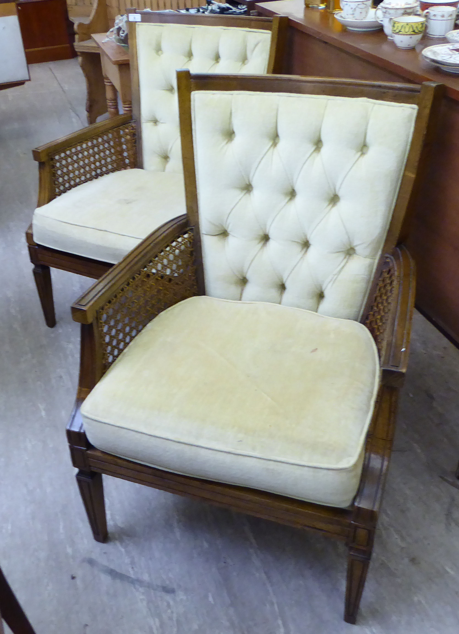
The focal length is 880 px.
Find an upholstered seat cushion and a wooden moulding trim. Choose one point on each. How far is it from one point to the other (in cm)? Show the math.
Upholstered seat cushion: pixel (244, 398), depth: about 172.2 cm
Wooden moulding trim: pixel (228, 494), depth: about 171.6 cm
Gap in the image plane: about 19.0 cm
Depth gap = 172.2 - 171.6 = 0.6 cm
Straight-line distance = sqrt(gap in the image plane^2 + depth gap^2) = sqrt(19.0^2 + 0.6^2) = 19.0 cm
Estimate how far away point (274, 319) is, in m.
1.953
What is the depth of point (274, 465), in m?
1.631
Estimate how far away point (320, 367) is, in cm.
179.5
